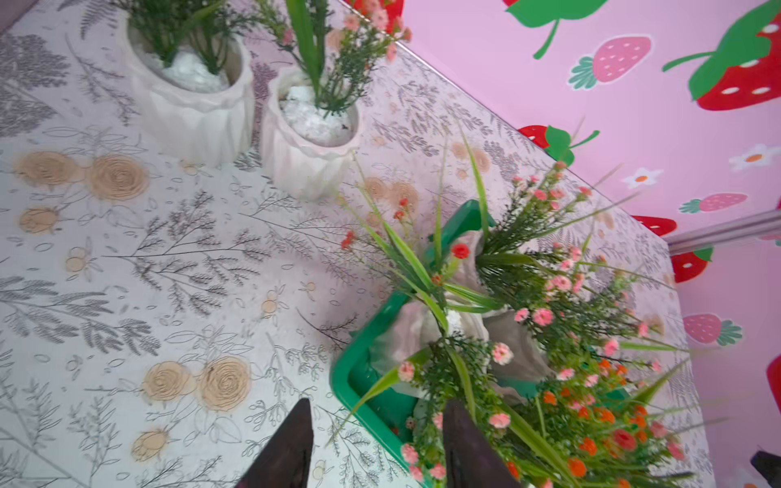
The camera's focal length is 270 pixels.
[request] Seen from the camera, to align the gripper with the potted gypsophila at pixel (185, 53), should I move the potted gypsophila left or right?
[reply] Right
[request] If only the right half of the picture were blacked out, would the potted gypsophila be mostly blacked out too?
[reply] No
